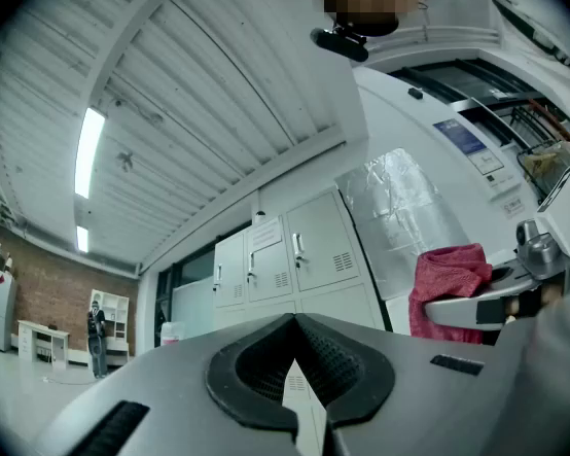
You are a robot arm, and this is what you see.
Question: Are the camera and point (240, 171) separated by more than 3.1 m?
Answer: nope

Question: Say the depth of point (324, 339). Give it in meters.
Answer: about 0.07 m

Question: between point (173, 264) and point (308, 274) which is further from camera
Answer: point (173, 264)

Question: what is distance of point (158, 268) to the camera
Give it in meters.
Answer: about 3.25 m

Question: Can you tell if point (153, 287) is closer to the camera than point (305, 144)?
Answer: nope

